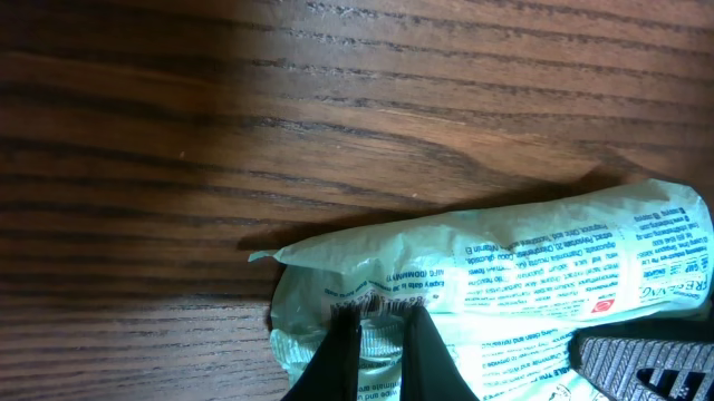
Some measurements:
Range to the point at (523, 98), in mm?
Maybe 94 mm.

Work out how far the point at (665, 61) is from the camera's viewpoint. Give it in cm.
Estimated at 10.6 cm.

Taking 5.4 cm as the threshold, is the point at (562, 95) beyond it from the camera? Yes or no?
yes

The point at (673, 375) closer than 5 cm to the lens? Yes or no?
no

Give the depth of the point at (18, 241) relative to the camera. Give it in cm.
Looks like 6.9 cm.

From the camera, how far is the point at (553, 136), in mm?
The camera is 103 mm from the point at (553, 136).

